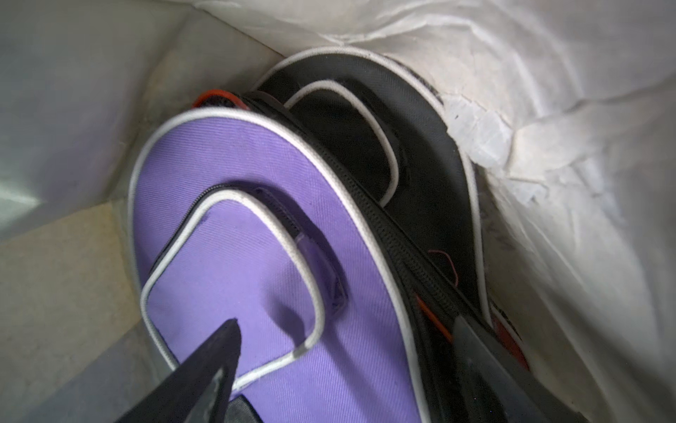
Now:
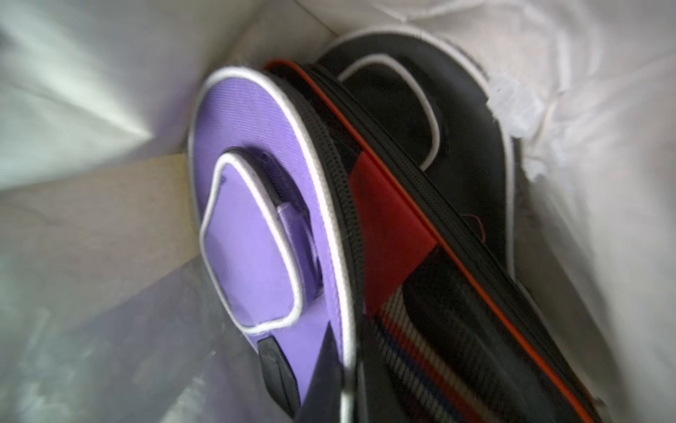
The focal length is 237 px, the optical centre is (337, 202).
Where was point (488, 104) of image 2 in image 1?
[449, 132]
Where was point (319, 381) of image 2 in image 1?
on the gripper
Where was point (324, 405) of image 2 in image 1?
on the gripper
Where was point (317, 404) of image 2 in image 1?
on the gripper
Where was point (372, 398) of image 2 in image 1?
on the gripper
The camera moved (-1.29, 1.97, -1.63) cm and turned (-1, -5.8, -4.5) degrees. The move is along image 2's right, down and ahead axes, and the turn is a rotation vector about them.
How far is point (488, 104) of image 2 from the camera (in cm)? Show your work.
Same point in image 1: (449, 132)
Lens distortion: small
With the camera's turn undone = (449, 132) rotated by (1, 5.8, 4.5) degrees = (486, 134)
Disparity in y = 134 - 104 = 30 px
Pixels from centre = 134 - 202 = -68 px
Depth = (focal length * move down - pixels from centre * move ahead) / disparity = (237 * 1.97 - (-68) * (-1.63)) / 30 = (466.89 - 110.84) / 30 = 356.05 / 30 = 11.9 cm
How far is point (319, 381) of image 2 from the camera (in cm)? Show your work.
Same point in image 1: it moves with the camera, so can't triangulate
Estimated depth: about 6.9 cm
